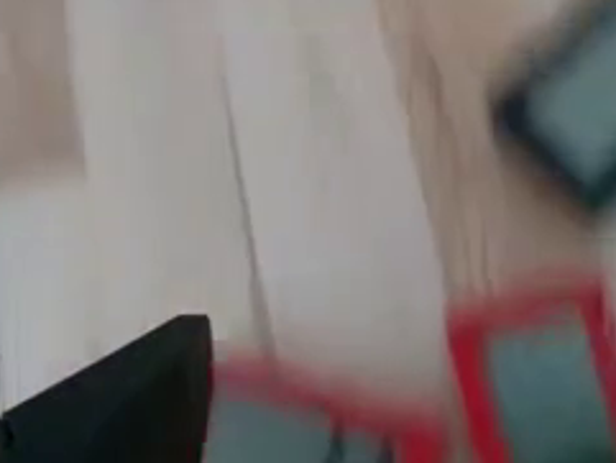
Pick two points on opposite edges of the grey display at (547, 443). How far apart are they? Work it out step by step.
Real span: about 2.1 cm
Edge pixels: (508, 454), (609, 426)
Span in the image = sqrt((609 - 508)^2 + (454 - 426)^2) = 105 px
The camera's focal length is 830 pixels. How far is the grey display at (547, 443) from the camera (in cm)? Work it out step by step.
Distance = focal length * real span / span in the image = 830 * 2.1 / 105 = 16.6 cm
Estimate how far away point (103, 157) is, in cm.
22.4
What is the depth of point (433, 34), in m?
0.210
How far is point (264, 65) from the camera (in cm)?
21.9
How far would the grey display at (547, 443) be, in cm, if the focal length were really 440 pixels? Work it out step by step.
Distance = focal length * real span / span in the image = 440 * 2.1 / 105 = 8.8 cm
